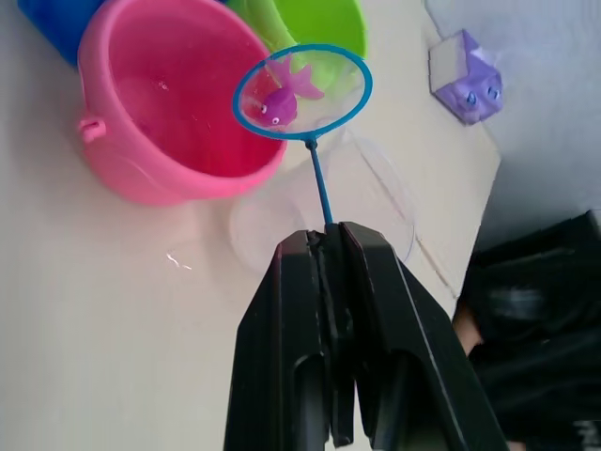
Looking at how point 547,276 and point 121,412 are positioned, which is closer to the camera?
point 121,412

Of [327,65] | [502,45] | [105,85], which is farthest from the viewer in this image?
[502,45]

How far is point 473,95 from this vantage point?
62.5 centimetres

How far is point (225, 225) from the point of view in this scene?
0.29 metres

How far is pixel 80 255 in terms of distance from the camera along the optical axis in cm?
21.6

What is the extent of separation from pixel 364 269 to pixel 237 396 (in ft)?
0.10

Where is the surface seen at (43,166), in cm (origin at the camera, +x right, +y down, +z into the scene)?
(-15.0, -3.1, 21.2)

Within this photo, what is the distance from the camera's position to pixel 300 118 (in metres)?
0.20

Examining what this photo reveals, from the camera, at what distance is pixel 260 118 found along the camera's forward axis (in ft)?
0.61

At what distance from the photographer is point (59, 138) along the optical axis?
0.720 ft

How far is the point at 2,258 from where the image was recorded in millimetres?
191

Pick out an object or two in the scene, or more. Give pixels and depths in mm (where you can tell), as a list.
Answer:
- pink fish [284,99]: 201 mm
- net [303,91]

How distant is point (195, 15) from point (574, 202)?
886 millimetres

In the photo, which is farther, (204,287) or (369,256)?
(204,287)

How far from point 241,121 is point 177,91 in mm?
100

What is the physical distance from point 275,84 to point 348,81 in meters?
0.04

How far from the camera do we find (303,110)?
0.655ft

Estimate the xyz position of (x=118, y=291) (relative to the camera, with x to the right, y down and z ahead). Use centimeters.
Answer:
(-11.4, 4.4, 22.6)
